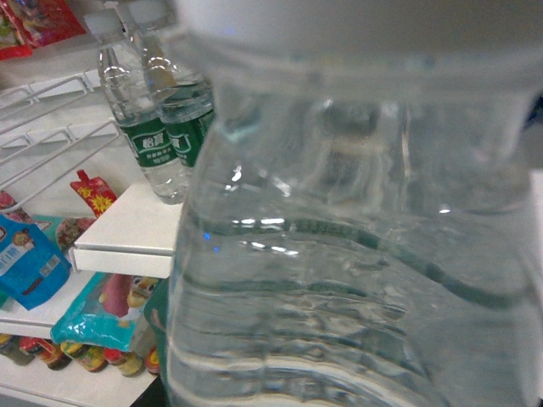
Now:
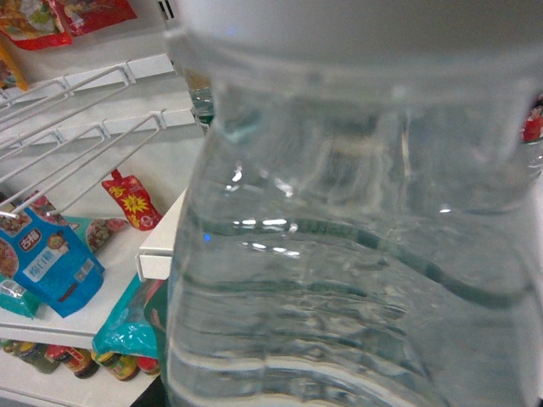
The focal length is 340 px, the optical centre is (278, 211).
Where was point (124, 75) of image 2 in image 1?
[82, 84]
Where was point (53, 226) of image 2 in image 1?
[18, 224]
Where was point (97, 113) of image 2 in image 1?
[62, 118]
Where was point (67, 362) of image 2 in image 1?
[39, 354]
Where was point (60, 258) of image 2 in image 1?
[25, 254]
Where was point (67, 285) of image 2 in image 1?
[31, 279]
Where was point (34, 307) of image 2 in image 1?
[2, 300]
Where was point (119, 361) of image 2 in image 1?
[87, 353]
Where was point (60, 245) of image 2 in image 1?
[25, 242]
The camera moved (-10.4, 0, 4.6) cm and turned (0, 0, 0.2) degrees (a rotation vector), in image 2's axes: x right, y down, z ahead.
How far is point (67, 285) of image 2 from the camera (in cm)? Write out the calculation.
In image 1: (31, 279)
Lens distortion: small
Without the rotation = (31, 279) rotated by (0, 0, -0.2) degrees = (31, 280)
Disparity in x = 31 - 67 = -36 px
Pixels from centre = 31 - 278 = -247 px
Depth = (focal length * move right - pixels from centre * move ahead) / disparity = (340 * (-10.4) - (-247) * 4.6) / (-36) = (-3536 - (-1136.2)) / (-36) = -2399.8 / (-36) = 66.7 cm
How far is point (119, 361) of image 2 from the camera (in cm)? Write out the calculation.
In image 1: (87, 353)
Lens distortion: small
Without the rotation = (87, 353) rotated by (0, 0, -0.2) degrees = (87, 354)
Disparity in x = 87 - 119 = -32 px
Pixels from centre = 87 - 278 = -191 px
Depth = (focal length * move right - pixels from centre * move ahead) / disparity = (340 * (-10.4) - (-191) * 4.6) / (-32) = (-3536 - (-878.6)) / (-32) = -2657.4 / (-32) = 83.0 cm
